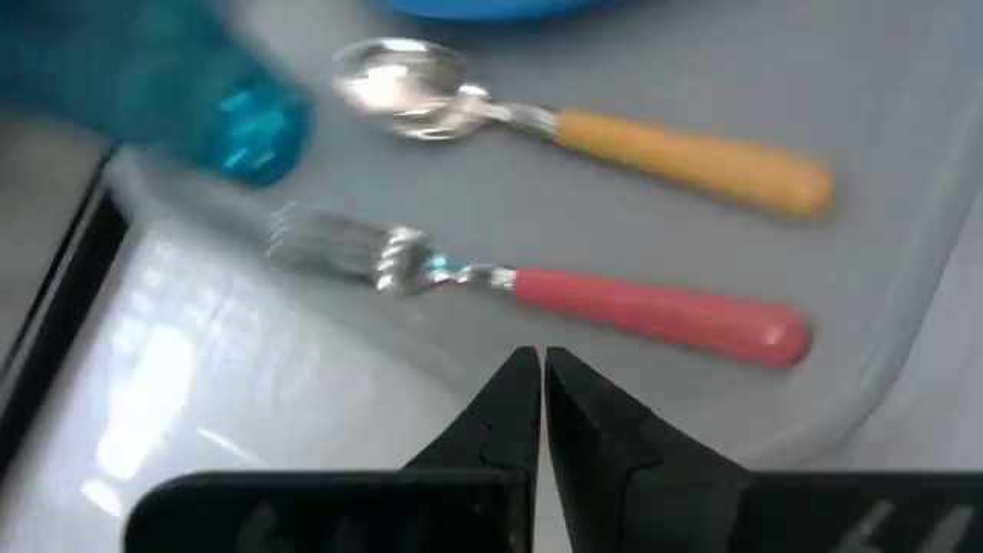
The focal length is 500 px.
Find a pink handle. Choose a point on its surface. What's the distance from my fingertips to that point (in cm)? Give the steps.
Where the fingertips would meet: at (542, 368), depth ≈ 11.0 cm
Pink handle: at (753, 331), depth ≈ 16.6 cm
Forward = object depth - fingertip depth = 16.6 - 11.0 = 5.6 cm
Right of the fingertips ≈ 7.6 cm
Down from the fingertips ≈ -0.2 cm
Straight-line distance = √(forward² + right² + down²) = √(5.6² + 7.6² + (-0.2)²) = 9.4 cm
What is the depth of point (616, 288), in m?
0.184
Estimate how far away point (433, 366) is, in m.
0.202
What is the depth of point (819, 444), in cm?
15.9
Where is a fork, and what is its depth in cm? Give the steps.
Pixel: (323, 243)
Opposite edges: (270, 232), (808, 347)
Apparent size = √((808 - 270)² + (347 - 232)²) = 550 px
Physical size ≈ 23.0 cm
Depth = focal length × physical size / apparent size = 500 × 23.0 / 550 = 20.9 cm
